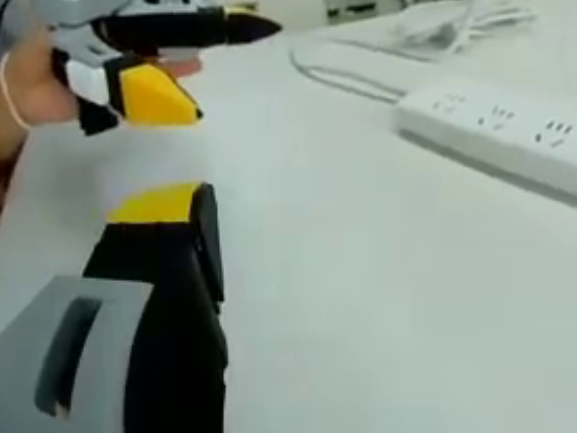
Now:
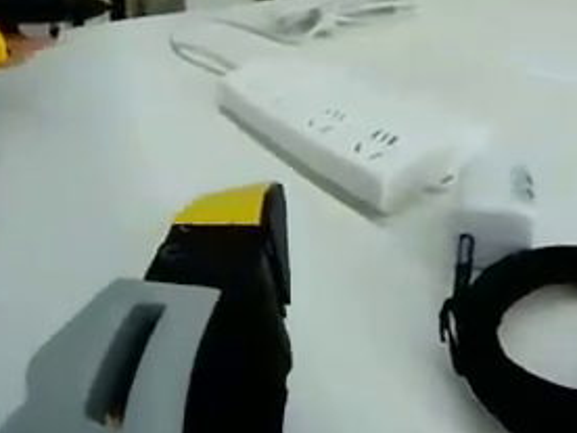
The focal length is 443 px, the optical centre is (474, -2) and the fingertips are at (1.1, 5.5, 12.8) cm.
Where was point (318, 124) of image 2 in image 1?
[547, 139]
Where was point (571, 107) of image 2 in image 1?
out of view
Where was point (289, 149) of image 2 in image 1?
[509, 168]
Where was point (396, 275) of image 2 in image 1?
out of view
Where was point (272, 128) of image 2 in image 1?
[489, 149]
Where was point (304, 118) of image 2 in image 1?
[529, 134]
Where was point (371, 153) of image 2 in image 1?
out of view
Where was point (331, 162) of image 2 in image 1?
[572, 175]
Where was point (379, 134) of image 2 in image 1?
out of view
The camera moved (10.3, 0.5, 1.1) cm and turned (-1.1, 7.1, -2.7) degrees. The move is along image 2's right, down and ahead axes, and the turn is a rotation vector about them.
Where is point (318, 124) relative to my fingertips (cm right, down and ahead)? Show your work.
In image 1: (547, 139)
Lens distortion: too large to triangulate
Depth by eye ≈ 25.2 cm
Right of the camera ≈ -9.5 cm
Down from the camera ≈ 7.7 cm
Offset = (right, down, depth) - fingertips = (-9.5, 7.7, 25.2) - (1.1, 5.5, 12.8) = (-10.6, 2.2, 12.4) cm
If I closed now, would that point be between the fingertips? no
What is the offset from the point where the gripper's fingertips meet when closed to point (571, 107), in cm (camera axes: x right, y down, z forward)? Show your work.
In image 1: out of view, so can't triangulate
Depth by eye ≈ 35.5 cm
Right of the camera ≈ 8.1 cm
Down from the camera ≈ 9.1 cm
Offset = (right, down, depth) - fingertips = (8.1, 9.1, 35.5) - (1.1, 5.5, 12.8) = (7.0, 3.6, 22.7) cm
If I closed now, would that point be between the fingertips? no
